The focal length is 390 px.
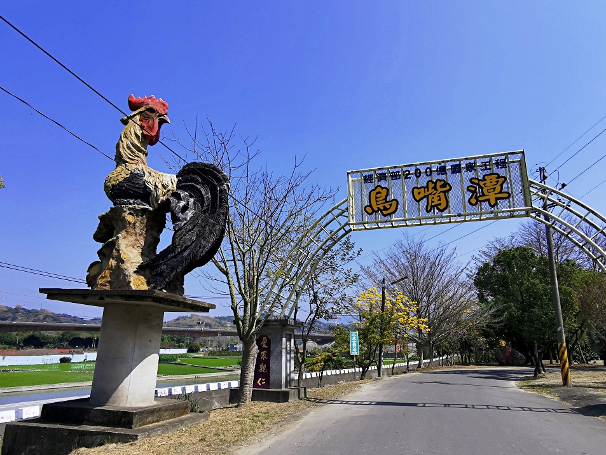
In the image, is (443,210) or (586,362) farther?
(586,362)

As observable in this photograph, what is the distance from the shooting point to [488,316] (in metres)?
31.0

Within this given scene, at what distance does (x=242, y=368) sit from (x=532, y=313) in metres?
21.7

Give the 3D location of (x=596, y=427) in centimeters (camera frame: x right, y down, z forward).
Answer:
(619, 422, 826)

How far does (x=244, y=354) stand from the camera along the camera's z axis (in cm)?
1069

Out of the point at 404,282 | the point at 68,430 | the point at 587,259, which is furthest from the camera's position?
the point at 587,259

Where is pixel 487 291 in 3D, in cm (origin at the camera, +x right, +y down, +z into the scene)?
(1461, 505, 3103)

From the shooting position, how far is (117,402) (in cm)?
676

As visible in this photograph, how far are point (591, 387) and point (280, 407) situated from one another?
12959 mm

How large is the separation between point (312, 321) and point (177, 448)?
11.6 m

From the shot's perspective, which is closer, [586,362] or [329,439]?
[329,439]

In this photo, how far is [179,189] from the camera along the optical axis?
8.07 m

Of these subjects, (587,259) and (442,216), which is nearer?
(442,216)

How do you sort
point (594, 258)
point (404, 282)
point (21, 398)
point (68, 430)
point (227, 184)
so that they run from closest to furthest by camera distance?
point (68, 430) → point (227, 184) → point (594, 258) → point (21, 398) → point (404, 282)

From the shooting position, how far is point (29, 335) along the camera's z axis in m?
78.9

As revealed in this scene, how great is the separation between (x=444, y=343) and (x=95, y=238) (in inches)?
1377

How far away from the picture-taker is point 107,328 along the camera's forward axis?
712 centimetres

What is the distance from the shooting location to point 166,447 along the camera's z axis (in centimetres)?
584

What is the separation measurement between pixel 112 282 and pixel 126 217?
48.6 inches

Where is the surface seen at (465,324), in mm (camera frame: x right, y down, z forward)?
(12656, 7578, 30422)

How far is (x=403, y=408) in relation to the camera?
1059 centimetres

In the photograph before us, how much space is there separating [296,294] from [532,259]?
20.0 metres

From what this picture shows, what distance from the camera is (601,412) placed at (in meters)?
9.90
